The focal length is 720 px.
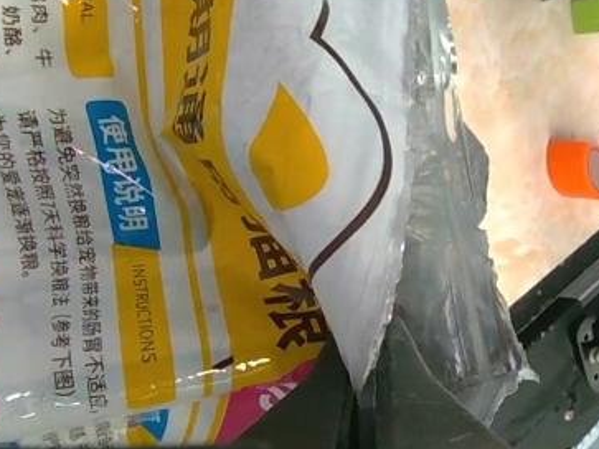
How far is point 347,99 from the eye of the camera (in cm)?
13.0

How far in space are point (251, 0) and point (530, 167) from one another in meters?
0.400

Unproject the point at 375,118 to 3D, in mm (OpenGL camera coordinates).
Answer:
(14, 19, -128)

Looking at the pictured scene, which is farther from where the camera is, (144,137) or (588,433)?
(588,433)

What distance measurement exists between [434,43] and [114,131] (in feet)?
0.447

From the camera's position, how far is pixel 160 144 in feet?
0.816

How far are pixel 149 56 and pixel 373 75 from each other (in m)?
0.121

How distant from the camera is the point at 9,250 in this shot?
0.234 meters

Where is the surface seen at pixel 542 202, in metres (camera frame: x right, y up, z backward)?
(0.180, 0.017, -0.515)

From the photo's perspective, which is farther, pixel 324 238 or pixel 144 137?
pixel 144 137

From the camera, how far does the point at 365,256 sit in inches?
4.74

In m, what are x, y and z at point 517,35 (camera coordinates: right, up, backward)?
(0.150, 0.130, -0.479)

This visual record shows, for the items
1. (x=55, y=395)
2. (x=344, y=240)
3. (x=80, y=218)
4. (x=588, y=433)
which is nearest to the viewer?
(x=344, y=240)

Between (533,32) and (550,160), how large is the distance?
0.305 ft

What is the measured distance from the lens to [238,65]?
144mm

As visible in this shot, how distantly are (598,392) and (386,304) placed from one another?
0.525 m

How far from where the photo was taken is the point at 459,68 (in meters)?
0.453

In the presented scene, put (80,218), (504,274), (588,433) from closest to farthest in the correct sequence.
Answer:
1. (80,218)
2. (504,274)
3. (588,433)

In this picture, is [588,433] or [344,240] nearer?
[344,240]

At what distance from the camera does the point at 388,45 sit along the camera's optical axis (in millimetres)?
136

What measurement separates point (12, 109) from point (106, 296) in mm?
66

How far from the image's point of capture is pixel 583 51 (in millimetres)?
522

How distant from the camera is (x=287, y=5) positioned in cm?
13.9
